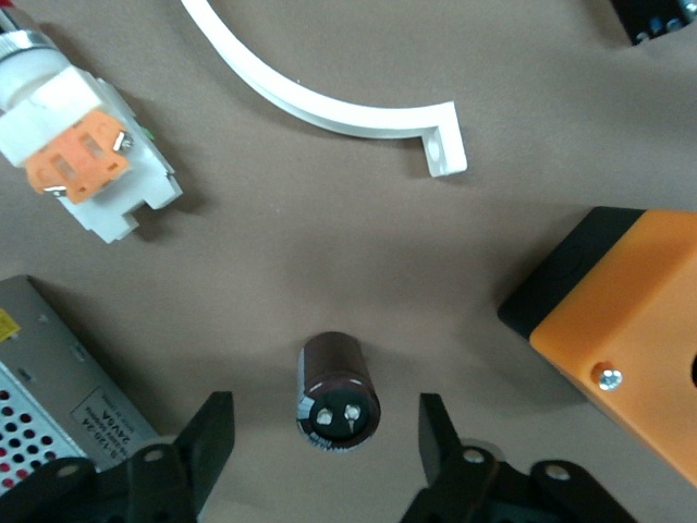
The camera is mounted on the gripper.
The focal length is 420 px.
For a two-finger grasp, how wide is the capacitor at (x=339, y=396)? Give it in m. 0.028 meters
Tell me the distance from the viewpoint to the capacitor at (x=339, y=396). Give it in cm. 14.7 centimeters
